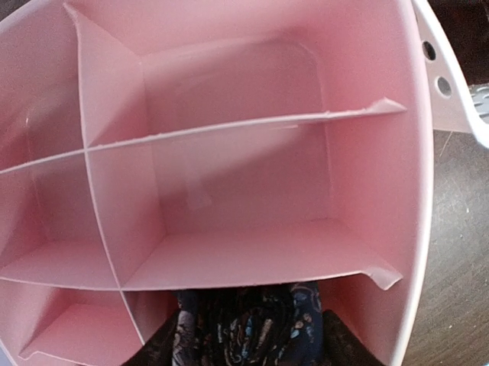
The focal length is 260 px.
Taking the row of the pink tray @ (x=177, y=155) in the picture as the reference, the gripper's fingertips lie below it.
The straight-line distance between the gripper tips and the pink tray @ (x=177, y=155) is 0.103 m.
